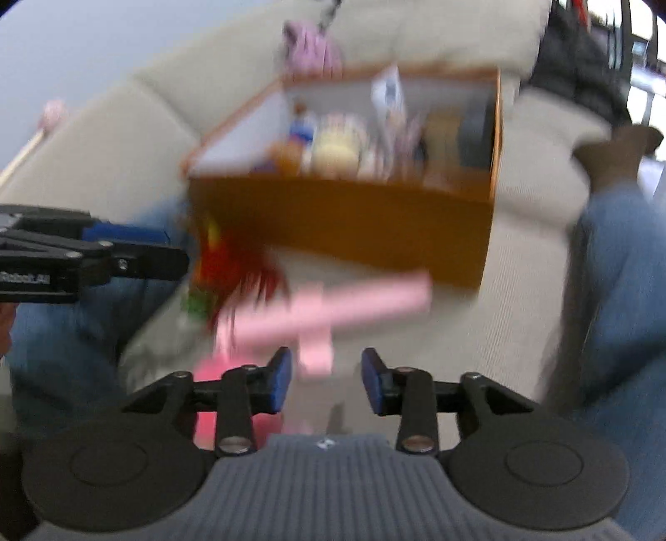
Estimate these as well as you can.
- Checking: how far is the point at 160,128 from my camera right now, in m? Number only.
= 0.408
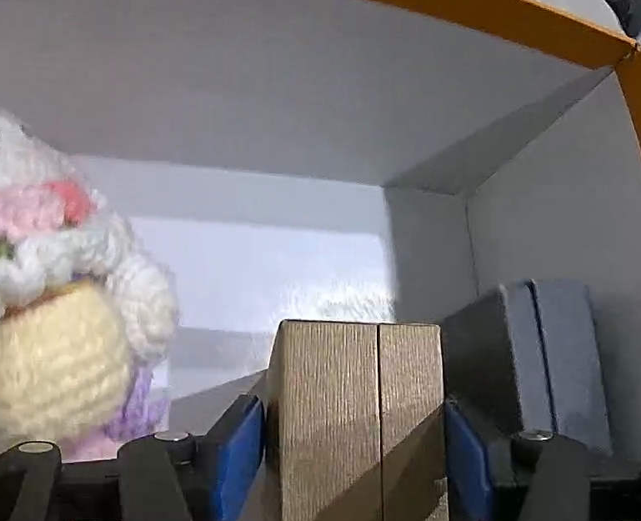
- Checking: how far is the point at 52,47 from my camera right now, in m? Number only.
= 0.151
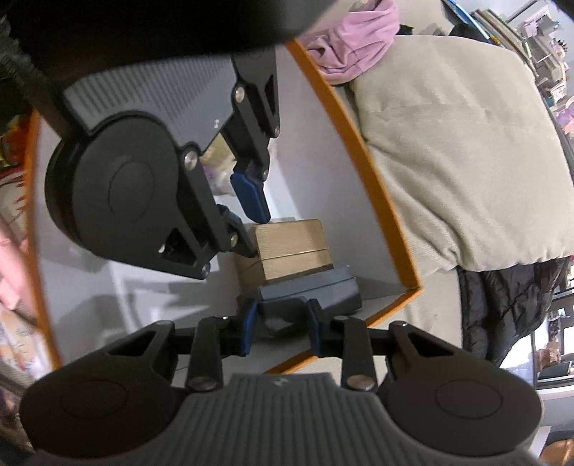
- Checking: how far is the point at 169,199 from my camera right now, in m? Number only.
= 0.079
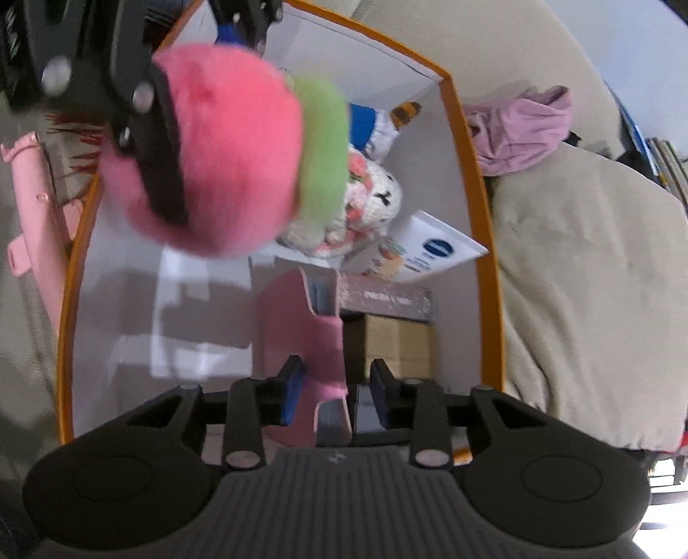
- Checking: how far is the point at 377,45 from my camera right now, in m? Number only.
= 0.198
